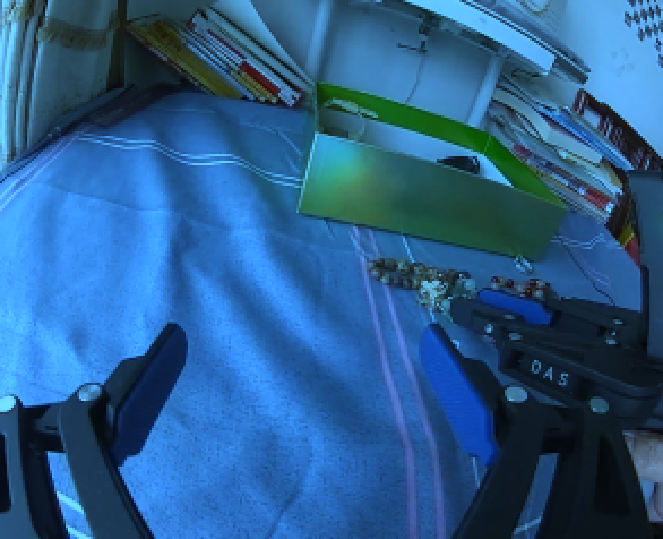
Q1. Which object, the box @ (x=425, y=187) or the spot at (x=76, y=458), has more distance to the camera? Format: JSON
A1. {"answer": "box @ (x=425, y=187)"}

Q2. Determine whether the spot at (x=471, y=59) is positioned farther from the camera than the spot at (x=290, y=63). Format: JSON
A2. {"answer": true}

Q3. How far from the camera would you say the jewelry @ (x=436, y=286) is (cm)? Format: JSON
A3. {"answer_cm": 22.8}

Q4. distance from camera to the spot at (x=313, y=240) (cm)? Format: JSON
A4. {"answer_cm": 24.9}

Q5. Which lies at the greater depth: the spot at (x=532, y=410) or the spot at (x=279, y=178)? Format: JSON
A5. {"answer": "spot at (x=279, y=178)"}

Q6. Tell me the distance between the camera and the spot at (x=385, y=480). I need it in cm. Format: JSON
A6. {"answer_cm": 13.3}

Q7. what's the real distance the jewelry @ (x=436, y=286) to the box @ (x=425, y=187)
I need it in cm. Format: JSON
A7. {"answer_cm": 8.1}

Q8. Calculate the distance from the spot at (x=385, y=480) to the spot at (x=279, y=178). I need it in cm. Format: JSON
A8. {"answer_cm": 26.6}

